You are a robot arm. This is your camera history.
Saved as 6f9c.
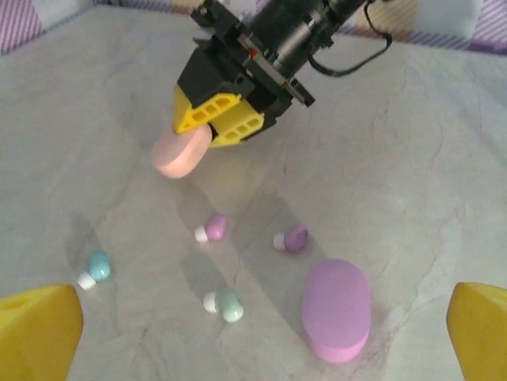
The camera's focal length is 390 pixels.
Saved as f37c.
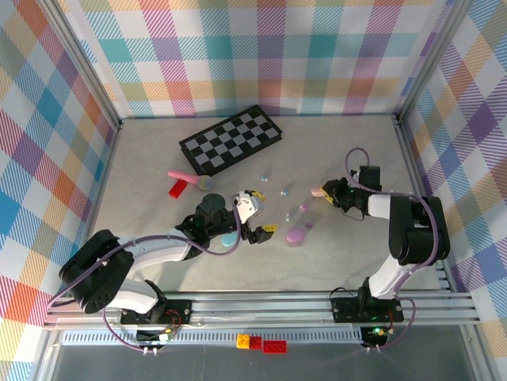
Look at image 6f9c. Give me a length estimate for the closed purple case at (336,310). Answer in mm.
60 millimetres
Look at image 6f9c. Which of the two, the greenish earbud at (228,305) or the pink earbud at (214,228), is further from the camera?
the pink earbud
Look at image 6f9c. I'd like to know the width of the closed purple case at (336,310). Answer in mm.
40 millimetres
